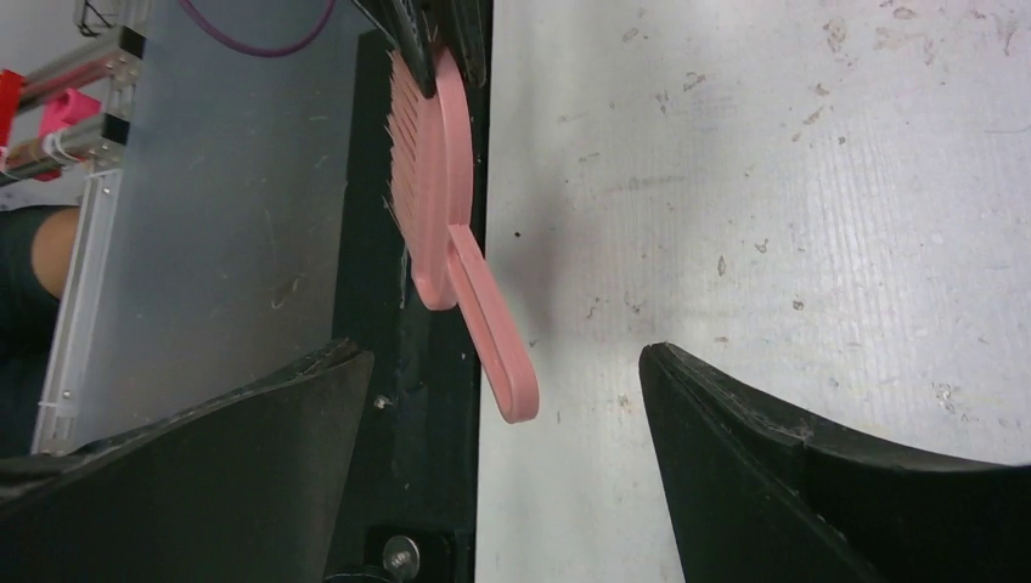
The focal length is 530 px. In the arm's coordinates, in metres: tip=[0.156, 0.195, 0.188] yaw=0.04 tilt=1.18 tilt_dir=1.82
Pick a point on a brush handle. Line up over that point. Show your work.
Brush handle: pixel (482, 300)
Going straight down, the gripper lands at: (527, 362)
Offset right in the picture ≈ -0.020 m
Offset up in the picture ≈ 0.023 m
Picture right, in the arm's axes = (cos(yaw), sin(yaw)) = (cos(0.04), sin(0.04)) = (0.999, 0.040)
Picture up, in the arm's axes = (-sin(yaw), cos(yaw)) = (-0.040, 0.999)
Move = offset right · picture right + offset up · picture up = -0.020 · (0.999, 0.040) + 0.023 · (-0.040, 0.999) = (-0.021, 0.022) m
New position = tip + move = (0.156, 0.195) + (-0.021, 0.022) = (0.135, 0.217) m
Length of the move = √((-0.021)² + 0.022²) = 0.030 m
Lined up before the move (within 0.02 m)? 0.030 ≥ 0.02, so no
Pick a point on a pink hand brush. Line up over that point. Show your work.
Pink hand brush: pixel (427, 122)
Going straight down, the gripper lands at: (527, 362)
Offset right in the picture ≈ -0.040 m
Offset up in the picture ≈ 0.095 m
Picture right, in the arm's axes = (cos(yaw), sin(yaw)) = (cos(0.04), sin(0.04)) = (0.999, 0.040)
Picture up, in the arm's axes = (-sin(yaw), cos(yaw)) = (-0.040, 0.999)
Move = offset right · picture right + offset up · picture up = -0.040 · (0.999, 0.040) + 0.095 · (-0.040, 0.999) = (-0.044, 0.093) m
New position = tip + move = (0.156, 0.195) + (-0.044, 0.093) = (0.112, 0.288) m
Length of the move = √((-0.044)² + 0.093²) = 0.103 m
Lined up before the move (within 0.02 m)? 0.103 ≥ 0.02, so no
